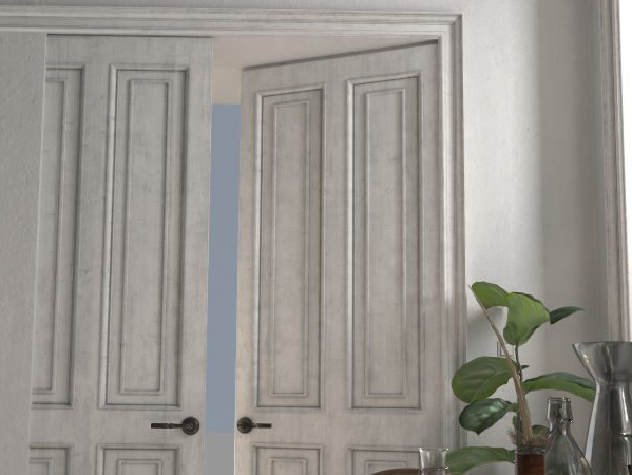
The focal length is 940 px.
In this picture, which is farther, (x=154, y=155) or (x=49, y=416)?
(x=154, y=155)

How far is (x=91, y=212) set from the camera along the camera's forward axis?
4320mm

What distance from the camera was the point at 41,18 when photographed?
445 centimetres

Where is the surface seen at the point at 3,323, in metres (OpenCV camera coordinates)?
(-1.42, 0.39, 4.19)

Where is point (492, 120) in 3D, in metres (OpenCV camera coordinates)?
(0.82, -0.54, 4.47)

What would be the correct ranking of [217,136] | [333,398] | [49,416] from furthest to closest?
[217,136], [333,398], [49,416]

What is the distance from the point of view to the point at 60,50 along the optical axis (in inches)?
176

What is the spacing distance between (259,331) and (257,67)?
1379 millimetres

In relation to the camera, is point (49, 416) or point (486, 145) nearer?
point (49, 416)

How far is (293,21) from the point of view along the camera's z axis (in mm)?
4502

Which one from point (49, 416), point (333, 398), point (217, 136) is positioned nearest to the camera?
point (49, 416)

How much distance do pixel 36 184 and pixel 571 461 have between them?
3526mm

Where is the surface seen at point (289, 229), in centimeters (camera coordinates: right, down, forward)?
(-13, -4, 467)

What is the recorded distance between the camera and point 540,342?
4.28 meters

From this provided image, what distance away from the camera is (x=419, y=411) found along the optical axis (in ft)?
13.9

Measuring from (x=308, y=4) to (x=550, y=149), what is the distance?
133cm

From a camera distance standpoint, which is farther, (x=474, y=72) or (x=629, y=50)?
(x=474, y=72)

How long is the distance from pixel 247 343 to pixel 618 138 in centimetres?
196

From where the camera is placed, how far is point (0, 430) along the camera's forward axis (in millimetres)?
4101

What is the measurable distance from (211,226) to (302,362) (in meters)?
40.8

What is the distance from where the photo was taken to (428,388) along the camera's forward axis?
4257mm

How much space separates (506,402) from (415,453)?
2.02ft

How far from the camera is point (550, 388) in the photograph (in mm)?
3837
